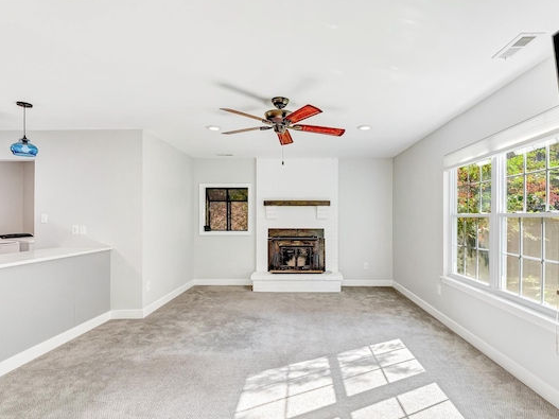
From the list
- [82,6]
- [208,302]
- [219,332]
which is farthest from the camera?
[208,302]

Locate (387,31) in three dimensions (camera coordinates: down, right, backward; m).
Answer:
(-1.08, 0.66, -1.85)

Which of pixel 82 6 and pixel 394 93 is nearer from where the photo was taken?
pixel 82 6

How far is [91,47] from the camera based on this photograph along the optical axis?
2.14 meters

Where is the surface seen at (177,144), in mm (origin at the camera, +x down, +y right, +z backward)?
(-1016, -1591, -4985)

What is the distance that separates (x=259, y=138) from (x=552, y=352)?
3833 millimetres

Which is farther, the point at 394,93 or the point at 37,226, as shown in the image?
the point at 37,226

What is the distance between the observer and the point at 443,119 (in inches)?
137

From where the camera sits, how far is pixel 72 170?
4.18 metres

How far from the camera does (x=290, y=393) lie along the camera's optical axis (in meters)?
2.27

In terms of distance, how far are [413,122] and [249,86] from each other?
6.80 feet

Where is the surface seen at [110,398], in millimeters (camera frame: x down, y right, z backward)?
(1357, -1206, -2282)

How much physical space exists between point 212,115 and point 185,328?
98.0 inches

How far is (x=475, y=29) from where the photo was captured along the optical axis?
179 cm

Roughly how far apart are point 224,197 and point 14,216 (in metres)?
4.10

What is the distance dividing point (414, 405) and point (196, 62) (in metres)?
2.87

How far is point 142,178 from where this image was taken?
13.6 ft

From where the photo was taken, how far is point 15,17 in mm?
1846

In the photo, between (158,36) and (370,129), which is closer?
(158,36)

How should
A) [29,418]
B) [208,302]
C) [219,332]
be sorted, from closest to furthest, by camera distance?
[29,418] < [219,332] < [208,302]

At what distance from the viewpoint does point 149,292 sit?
4.32 m

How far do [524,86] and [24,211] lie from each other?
26.6 ft

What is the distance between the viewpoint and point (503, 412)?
1958mm
